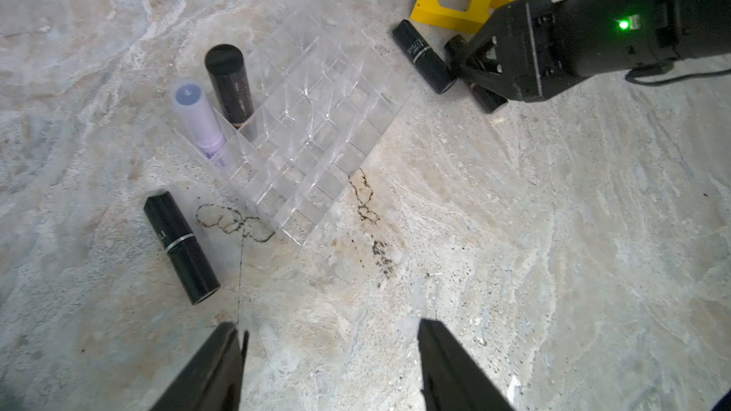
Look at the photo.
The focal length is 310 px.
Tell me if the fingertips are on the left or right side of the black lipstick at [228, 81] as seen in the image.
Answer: right
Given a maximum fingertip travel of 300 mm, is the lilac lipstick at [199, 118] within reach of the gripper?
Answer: yes
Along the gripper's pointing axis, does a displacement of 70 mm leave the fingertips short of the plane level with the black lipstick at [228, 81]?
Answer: yes
